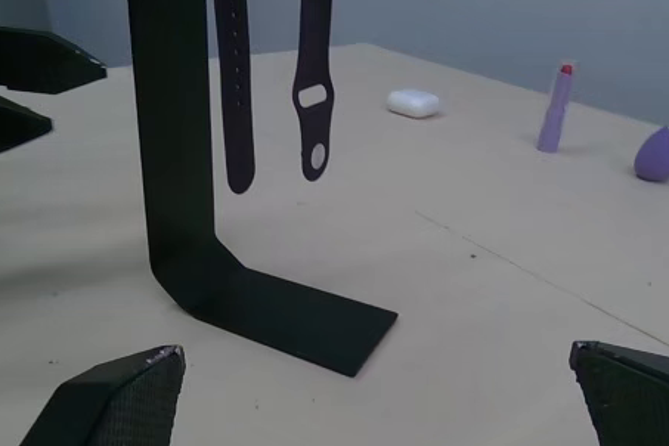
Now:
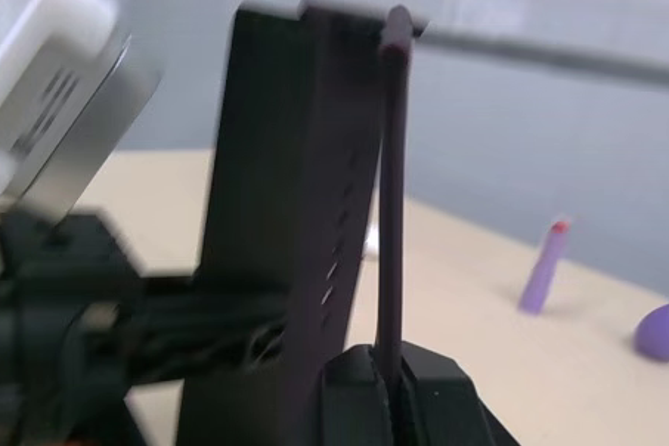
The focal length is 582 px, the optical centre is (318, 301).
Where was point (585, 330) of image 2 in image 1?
[596, 163]
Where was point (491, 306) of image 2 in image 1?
[509, 148]
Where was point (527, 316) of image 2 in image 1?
[545, 155]
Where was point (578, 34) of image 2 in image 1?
out of view
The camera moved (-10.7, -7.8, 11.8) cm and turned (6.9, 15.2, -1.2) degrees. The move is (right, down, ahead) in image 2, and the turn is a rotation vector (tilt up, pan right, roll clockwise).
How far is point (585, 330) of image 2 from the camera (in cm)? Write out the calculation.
In image 1: (596, 163)
Lens distortion: small
Corrected for the turn = (596, 163) rotated by (-6.9, -15.2, 1.2) degrees = (422, 248)
Shift in x = 422 - 585 = -163 px
Pixels from centre = 422 - 318 = 104 px
Depth = (focal length * move right - pixels from centre * move ahead) / shift = (582 * (-10.7) - 104 * 11.8) / (-163) = (-6227.4 - 1227.2) / (-163) = -7454.6 / (-163) = 45.7 cm
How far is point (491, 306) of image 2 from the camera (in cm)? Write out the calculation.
In image 1: (509, 148)
Lens distortion: small
Corrected for the turn = (509, 148) rotated by (-6.9, -15.2, 1.2) degrees = (348, 229)
Shift in x = 348 - 491 = -143 px
Pixels from centre = 348 - 318 = 30 px
Depth = (focal length * move right - pixels from centre * move ahead) / shift = (582 * (-10.7) - 30 * 11.8) / (-143) = (-6227.4 - 354) / (-143) = -6581.4 / (-143) = 46.0 cm
